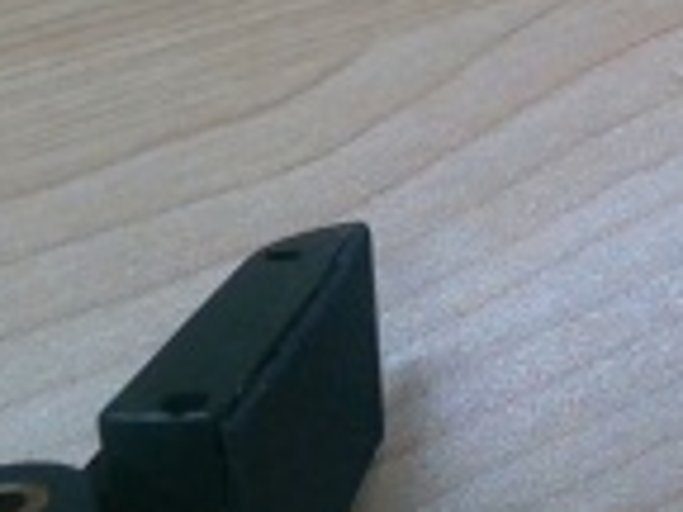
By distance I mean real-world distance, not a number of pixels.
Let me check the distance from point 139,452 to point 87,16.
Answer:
Approximately 98 millimeters.
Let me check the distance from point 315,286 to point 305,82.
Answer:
Approximately 63 millimeters.
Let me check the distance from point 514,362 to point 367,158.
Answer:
Approximately 33 millimeters.
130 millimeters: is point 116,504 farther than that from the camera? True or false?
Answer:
false
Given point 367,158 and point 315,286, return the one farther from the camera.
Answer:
Point 367,158 is further.
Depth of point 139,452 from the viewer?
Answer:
Somewhere near 67 millimeters.
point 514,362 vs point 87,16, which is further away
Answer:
Point 87,16 is more distant.
